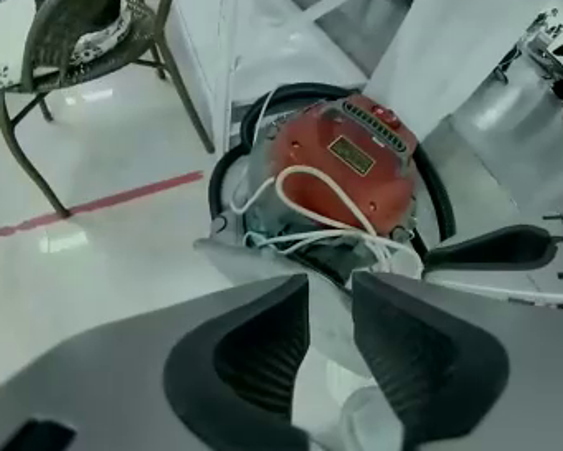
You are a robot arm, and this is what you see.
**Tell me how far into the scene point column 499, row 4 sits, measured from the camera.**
About 252 millimeters.

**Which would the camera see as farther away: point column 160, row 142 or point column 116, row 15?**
Point column 160, row 142, by depth.

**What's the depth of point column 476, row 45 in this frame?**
Close to 352 millimeters.

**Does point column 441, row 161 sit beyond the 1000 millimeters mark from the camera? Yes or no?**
no

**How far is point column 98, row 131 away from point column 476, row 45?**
roughly 1091 millimeters

